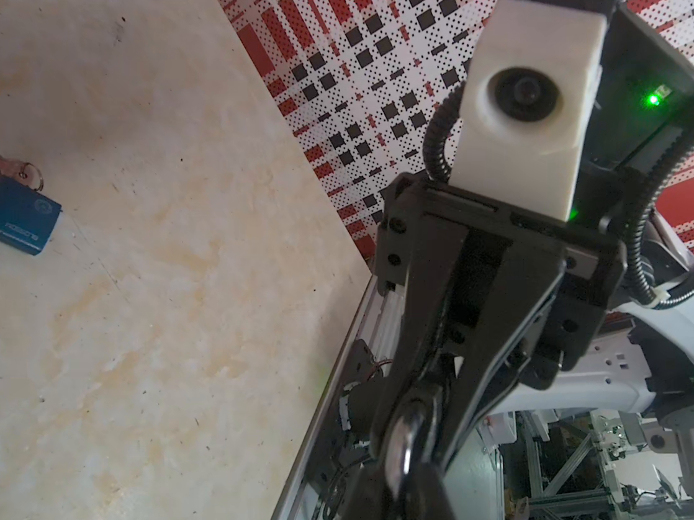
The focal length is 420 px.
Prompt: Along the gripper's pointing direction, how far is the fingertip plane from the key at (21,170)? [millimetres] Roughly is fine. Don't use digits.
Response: Two hundred thirteen millimetres

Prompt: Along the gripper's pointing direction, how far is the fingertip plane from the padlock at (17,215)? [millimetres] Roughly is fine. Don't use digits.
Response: One hundred eighty-two millimetres

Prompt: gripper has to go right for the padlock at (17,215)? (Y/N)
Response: N

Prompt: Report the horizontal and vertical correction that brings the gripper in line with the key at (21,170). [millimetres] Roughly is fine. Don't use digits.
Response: Left by two hundred forty-seven millimetres, up by eight millimetres

